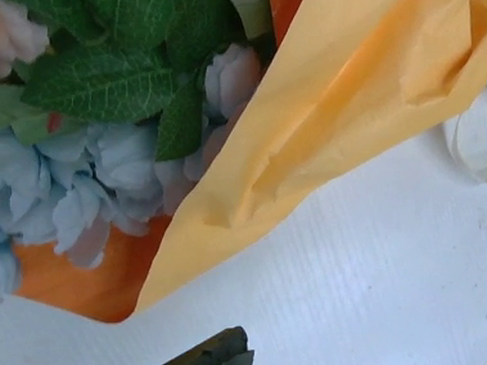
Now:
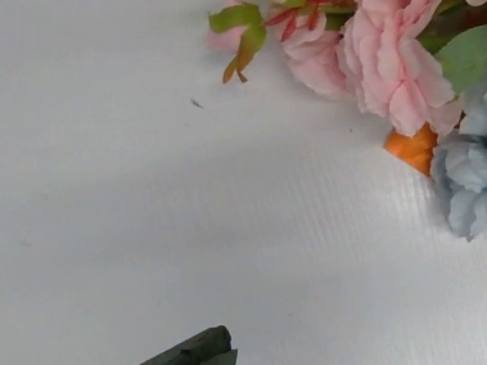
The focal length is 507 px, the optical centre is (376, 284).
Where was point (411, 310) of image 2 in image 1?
[178, 331]
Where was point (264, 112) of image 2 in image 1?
out of view
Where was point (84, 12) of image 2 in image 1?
out of view
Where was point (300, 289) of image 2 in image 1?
[34, 331]
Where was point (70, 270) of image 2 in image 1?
out of view
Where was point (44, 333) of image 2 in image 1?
out of view
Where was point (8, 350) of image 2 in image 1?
out of view
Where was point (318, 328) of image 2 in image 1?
out of view
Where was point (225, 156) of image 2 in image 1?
out of view
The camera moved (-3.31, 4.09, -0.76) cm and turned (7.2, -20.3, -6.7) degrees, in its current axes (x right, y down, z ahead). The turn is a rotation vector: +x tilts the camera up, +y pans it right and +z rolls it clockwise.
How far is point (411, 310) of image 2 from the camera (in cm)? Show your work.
Match in image 1: (178, 331)
Lens distortion: small
Without the rotation = (178, 331) rotated by (-7.2, 20.3, 6.7) degrees = (358, 379)
Disparity in y = 379 - 310 = 69 px
Pixels from centre = 379 - 284 = 95 px
Depth = (focal length · move down - pixels from centre · move ahead) / disparity = (507 · 4.09 - 95 · (-0.76)) / 69 = (2073.63 - (-72.2)) / 69 = 2145.83 / 69 = 31.1 cm
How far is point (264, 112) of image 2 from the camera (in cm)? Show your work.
Match in image 1: out of view, so can't triangulate
Depth by eye ≈ 28.8 cm
